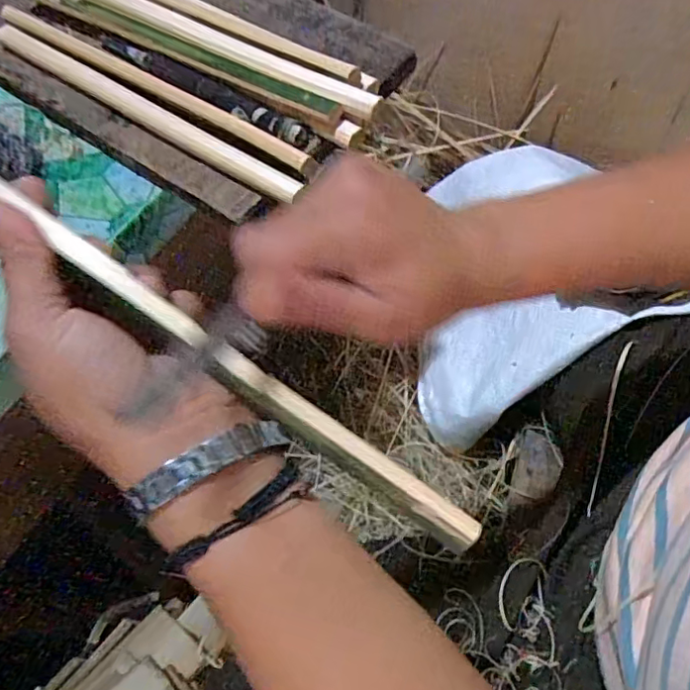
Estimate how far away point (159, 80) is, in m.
0.43
